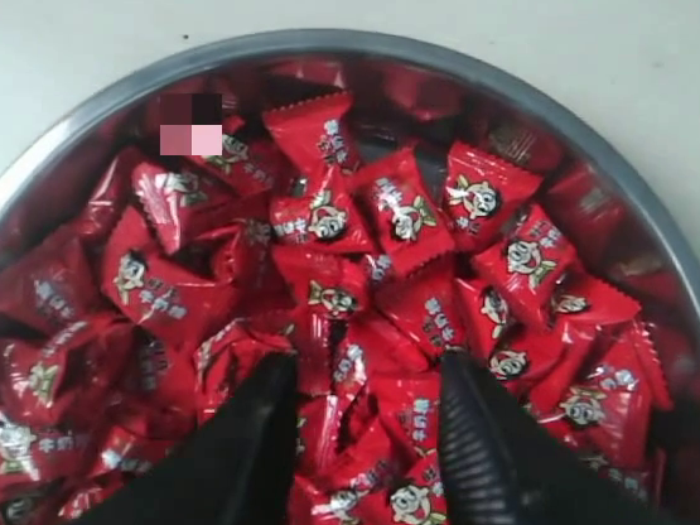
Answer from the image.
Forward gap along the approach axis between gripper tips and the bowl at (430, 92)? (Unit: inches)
~3.8 in
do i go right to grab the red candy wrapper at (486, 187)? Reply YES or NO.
YES
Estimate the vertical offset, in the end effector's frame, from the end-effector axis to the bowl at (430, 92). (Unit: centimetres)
4.4 cm up
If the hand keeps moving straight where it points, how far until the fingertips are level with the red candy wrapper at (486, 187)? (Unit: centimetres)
~8.7 cm
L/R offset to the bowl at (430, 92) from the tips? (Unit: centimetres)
2.0 cm to the right
